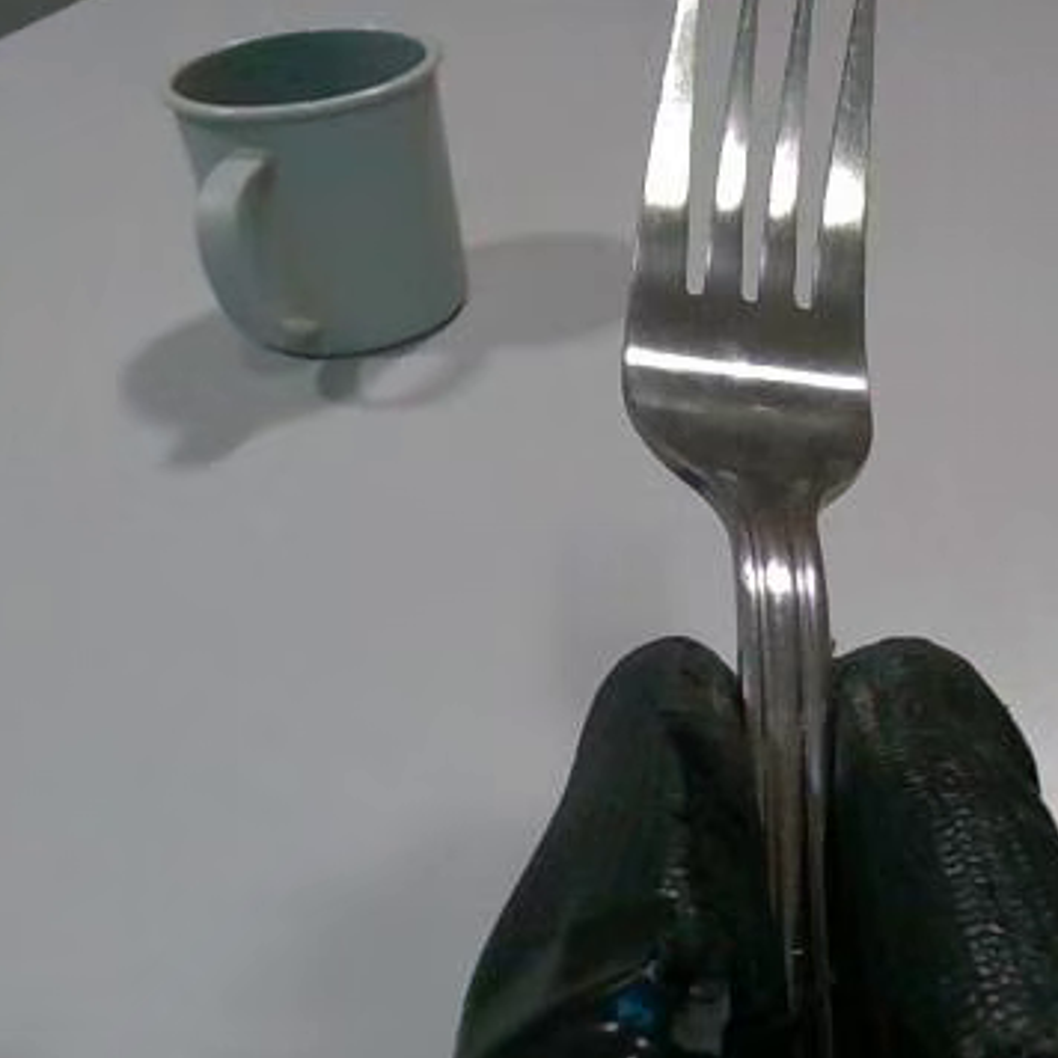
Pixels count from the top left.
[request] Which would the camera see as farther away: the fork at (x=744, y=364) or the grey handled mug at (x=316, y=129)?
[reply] the grey handled mug
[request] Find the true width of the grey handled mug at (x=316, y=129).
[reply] 7.5 centimetres
